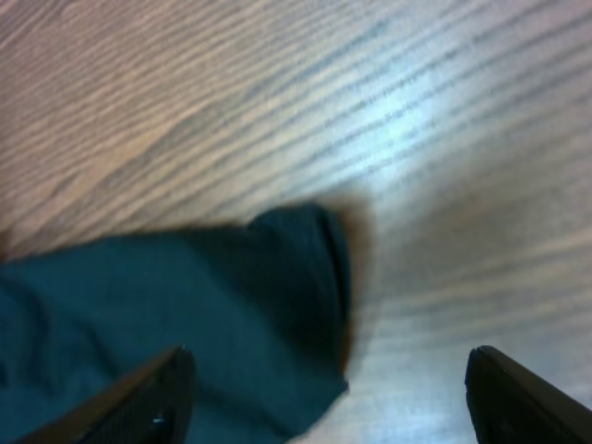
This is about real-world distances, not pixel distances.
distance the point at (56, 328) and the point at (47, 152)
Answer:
Around 10.7 cm, point to point.
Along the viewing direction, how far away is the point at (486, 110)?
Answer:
Roughly 16.7 cm.
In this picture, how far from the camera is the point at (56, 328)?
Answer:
I'd say 25.7 cm.
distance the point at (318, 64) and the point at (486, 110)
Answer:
About 7.9 cm.
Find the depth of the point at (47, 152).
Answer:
Depth: 24.4 cm.
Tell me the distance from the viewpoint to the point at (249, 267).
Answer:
Roughly 20.3 cm from the viewpoint.
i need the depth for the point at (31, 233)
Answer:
That's 25.7 cm.
